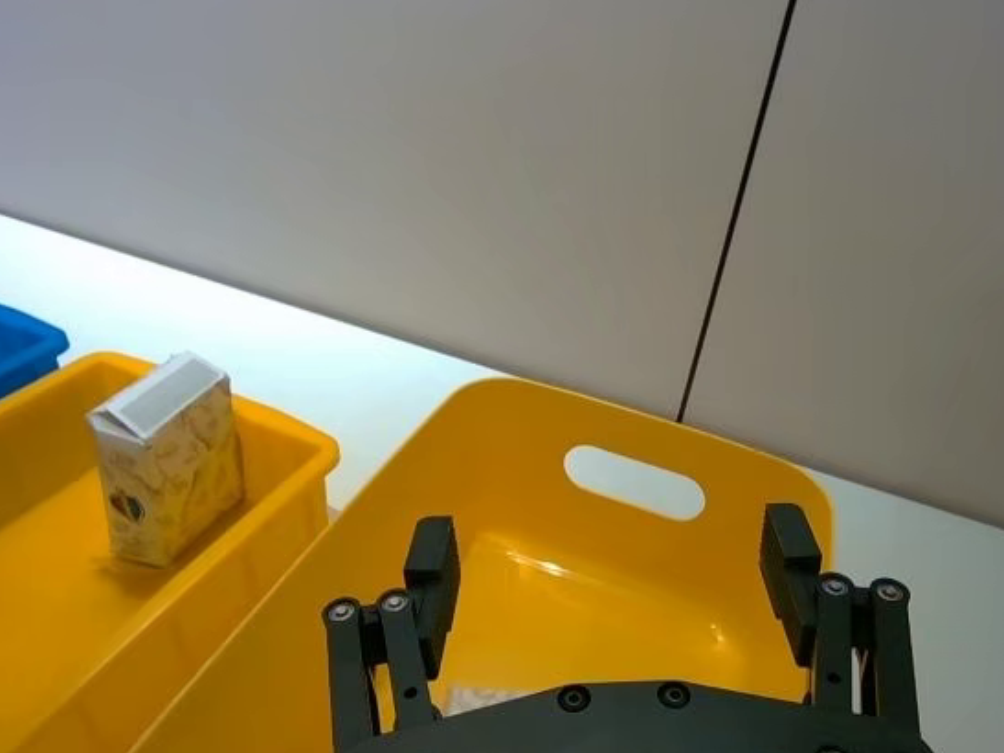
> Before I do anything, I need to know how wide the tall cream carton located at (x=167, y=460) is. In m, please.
0.071 m.
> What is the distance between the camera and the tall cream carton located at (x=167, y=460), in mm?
355 mm.
